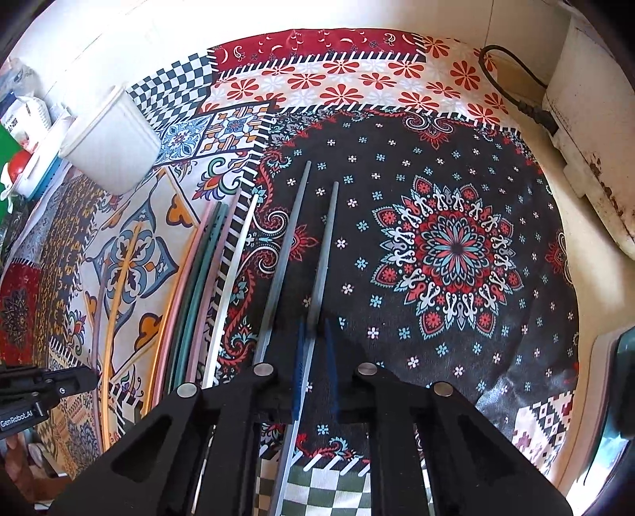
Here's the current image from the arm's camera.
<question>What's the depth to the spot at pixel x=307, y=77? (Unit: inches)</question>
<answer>8.1 in.</answer>
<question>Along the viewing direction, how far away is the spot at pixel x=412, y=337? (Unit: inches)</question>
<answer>4.6 in.</answer>
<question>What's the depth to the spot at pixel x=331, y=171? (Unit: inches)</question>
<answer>6.3 in.</answer>
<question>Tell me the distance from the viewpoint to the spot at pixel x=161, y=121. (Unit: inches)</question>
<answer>9.2 in.</answer>
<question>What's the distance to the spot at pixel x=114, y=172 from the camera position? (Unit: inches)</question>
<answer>6.5 in.</answer>
